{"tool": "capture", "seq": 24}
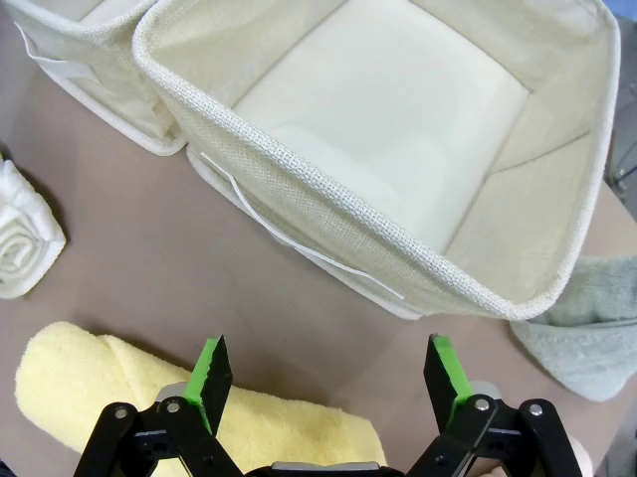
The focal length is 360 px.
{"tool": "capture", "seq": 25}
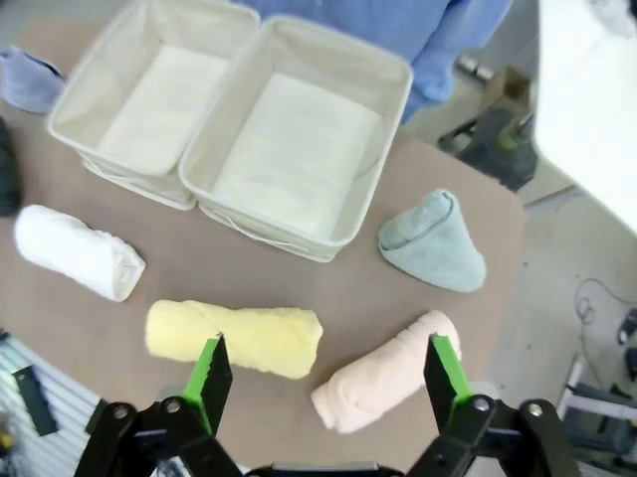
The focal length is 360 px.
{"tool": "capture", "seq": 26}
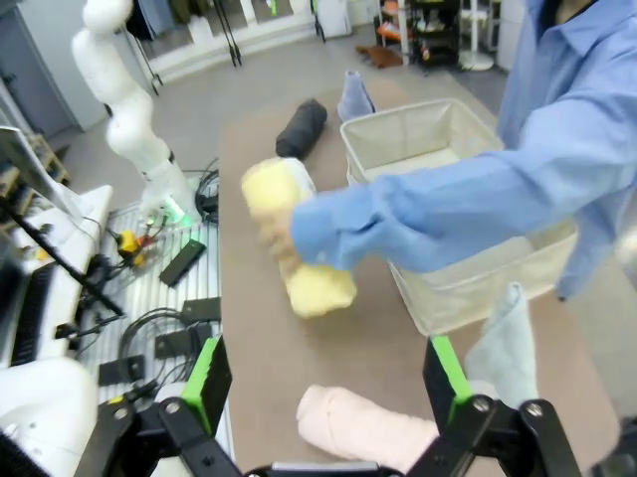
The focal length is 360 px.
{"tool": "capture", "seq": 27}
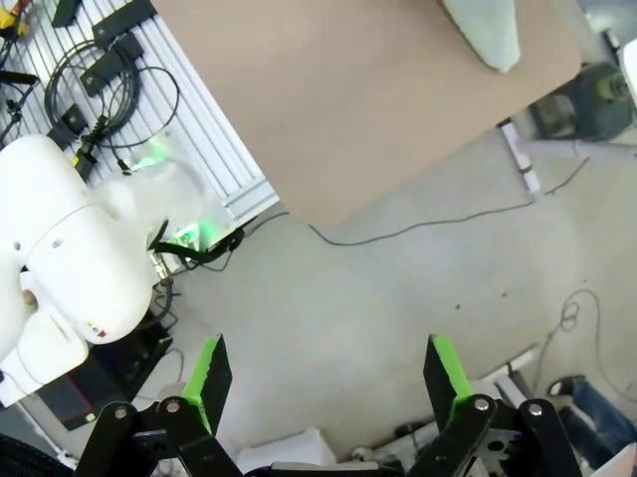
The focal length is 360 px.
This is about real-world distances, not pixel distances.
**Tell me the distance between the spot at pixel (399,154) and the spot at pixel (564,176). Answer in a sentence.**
Measured point to point, the spot at pixel (399,154) and the spot at pixel (564,176) are 55.9 in apart.

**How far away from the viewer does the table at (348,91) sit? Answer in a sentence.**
Along the camera's viewing axis, the table at (348,91) is 19.2 in out.

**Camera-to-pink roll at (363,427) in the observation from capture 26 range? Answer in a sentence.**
The estimated depth of the pink roll at (363,427) in the observation from capture 26 from the camera is 16.6 in.

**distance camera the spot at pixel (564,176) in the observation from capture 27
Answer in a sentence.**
The z-distance from the camera to the spot at pixel (564,176) in the observation from capture 27 is 56.6 in.

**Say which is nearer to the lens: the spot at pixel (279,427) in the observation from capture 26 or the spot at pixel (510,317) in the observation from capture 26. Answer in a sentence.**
Looking at the spot at pixel (279,427) in the observation from capture 26 and the spot at pixel (510,317) in the observation from capture 26, the camera sits closer to the spot at pixel (510,317) in the observation from capture 26.

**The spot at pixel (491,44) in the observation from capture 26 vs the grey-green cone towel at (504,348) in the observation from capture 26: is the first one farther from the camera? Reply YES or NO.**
YES

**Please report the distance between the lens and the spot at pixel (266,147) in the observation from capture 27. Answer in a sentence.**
Along the camera's viewing axis, the spot at pixel (266,147) in the observation from capture 27 is 19.9 in out.

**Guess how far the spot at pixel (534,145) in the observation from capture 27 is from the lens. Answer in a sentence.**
Looking through the camera, the spot at pixel (534,145) in the observation from capture 27 is about 47.9 in away.

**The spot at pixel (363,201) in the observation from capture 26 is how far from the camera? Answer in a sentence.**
Judging by eye, the spot at pixel (363,201) in the observation from capture 26 is 15.4 in from the camera.

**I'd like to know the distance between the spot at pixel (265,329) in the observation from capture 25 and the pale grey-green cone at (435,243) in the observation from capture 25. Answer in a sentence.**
The Euclidean distance from the spot at pixel (265,329) in the observation from capture 25 to the pale grey-green cone at (435,243) in the observation from capture 25 measures 9.2 in.

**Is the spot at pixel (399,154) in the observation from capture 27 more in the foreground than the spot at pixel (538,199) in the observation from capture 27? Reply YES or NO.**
YES

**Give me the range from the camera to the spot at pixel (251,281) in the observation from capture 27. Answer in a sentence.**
From the lens, the spot at pixel (251,281) in the observation from capture 27 is about 60.1 in away.

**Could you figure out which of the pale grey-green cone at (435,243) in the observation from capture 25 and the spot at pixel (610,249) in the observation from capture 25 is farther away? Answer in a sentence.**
Comparing how far the pale grey-green cone at (435,243) in the observation from capture 25 and the spot at pixel (610,249) in the observation from capture 25 are from the camera, the farther is the spot at pixel (610,249) in the observation from capture 25.

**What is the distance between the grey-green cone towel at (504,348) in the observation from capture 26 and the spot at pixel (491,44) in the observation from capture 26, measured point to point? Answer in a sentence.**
The estimated distance from the spot at pixel (491,44) in the observation from capture 26 to the grey-green cone towel at (504,348) in the observation from capture 26 is 143.6 in.

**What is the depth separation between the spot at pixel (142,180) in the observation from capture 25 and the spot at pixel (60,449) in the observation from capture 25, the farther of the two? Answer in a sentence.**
The additional distance from the camera to the spot at pixel (60,449) in the observation from capture 25, beyond the spot at pixel (142,180) in the observation from capture 25, is 4.2 in.

